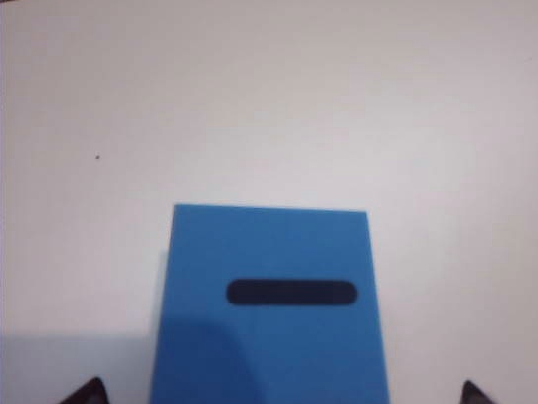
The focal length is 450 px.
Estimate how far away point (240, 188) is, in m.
0.177
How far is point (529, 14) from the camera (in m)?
0.265
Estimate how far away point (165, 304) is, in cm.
10.2
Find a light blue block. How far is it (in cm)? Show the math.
Pixel: (268, 313)
Opposite edges: (159, 328), (380, 328)
Size in the image = 380 - 159 = 221 px
Real size ~ 5.0 cm
Depth = focal length * real size / size in the image = 450 * 5.0 / 221 = 10.2 cm
